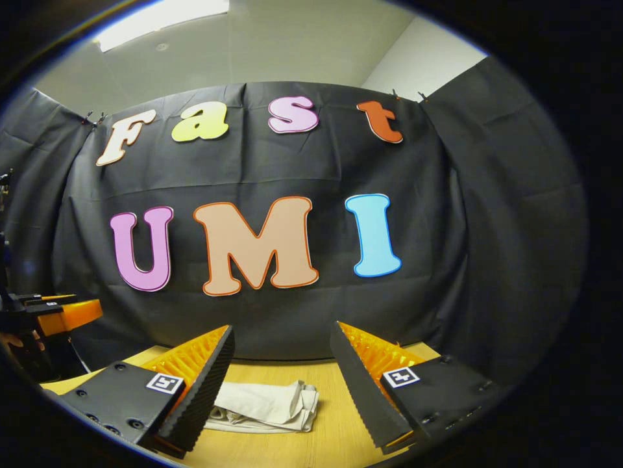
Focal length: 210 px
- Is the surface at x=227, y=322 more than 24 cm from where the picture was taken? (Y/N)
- Y
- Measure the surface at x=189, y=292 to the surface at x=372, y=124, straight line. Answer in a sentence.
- The segment joining the surface at x=189, y=292 and the surface at x=372, y=124 has a length of 100.7 cm.
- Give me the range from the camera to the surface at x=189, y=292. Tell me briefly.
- The surface at x=189, y=292 sits 58.0 cm from the camera.
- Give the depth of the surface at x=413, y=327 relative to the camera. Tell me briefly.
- The depth of the surface at x=413, y=327 is 65.7 cm.
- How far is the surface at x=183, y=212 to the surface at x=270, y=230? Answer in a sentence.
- Measured point to point, the surface at x=183, y=212 and the surface at x=270, y=230 are 30.8 cm apart.
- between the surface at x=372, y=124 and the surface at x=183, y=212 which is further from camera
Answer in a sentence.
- Of the surface at x=372, y=124 and the surface at x=183, y=212, the one with the larger depth is the surface at x=372, y=124.
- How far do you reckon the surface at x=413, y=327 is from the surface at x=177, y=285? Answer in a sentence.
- distance from the surface at x=413, y=327 to the surface at x=177, y=285 is roughly 88.0 cm
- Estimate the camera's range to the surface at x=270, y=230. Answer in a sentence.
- The camera is separated from the surface at x=270, y=230 by 63.7 cm.
